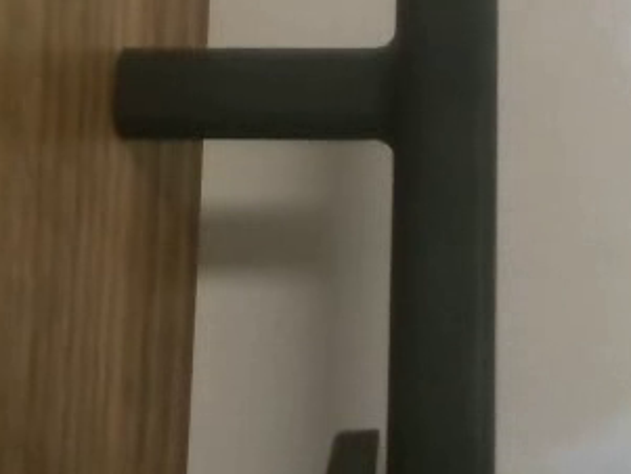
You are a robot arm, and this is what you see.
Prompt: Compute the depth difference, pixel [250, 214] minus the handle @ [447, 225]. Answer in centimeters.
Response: Roughly 9.1 centimetres

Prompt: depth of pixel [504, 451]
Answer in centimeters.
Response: Roughly 23.1 centimetres

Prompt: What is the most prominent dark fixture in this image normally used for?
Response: Gripping and pulling something open

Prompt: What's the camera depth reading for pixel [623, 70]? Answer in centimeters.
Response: Roughly 24.1 centimetres

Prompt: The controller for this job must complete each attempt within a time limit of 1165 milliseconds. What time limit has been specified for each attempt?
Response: The time limit for each attempt is 1165 milliseconds.

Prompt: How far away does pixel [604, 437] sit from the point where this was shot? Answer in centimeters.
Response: Roughly 22.9 centimetres

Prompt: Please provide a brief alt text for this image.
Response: Dark bar handle beside wood-grain panel

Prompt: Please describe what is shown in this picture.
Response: The picture shows a close view of a dark bar handle with a side post, set against a pale surface with a brown wood-grain panel on the left.

